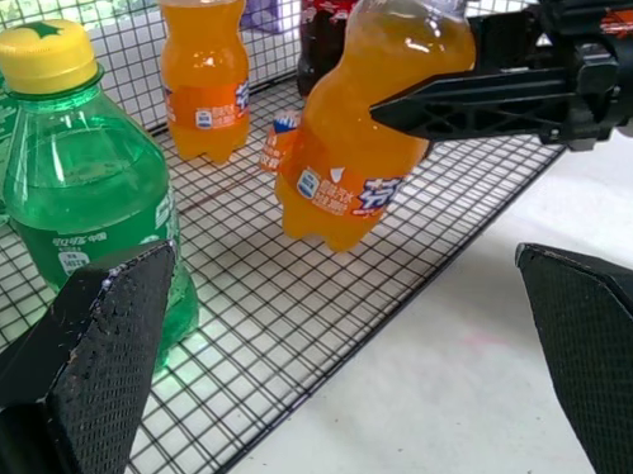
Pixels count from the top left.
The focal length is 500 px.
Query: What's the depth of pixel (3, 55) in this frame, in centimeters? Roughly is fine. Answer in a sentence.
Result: The z-distance from the camera to pixel (3, 55) is 15 cm.
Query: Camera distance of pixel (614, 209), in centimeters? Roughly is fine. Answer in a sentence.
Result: Pixel (614, 209) sits 36 cm from the camera.
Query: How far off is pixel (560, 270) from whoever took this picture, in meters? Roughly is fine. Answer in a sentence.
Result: Pixel (560, 270) sits 0.09 m from the camera.
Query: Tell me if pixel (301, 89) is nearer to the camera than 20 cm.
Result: No.
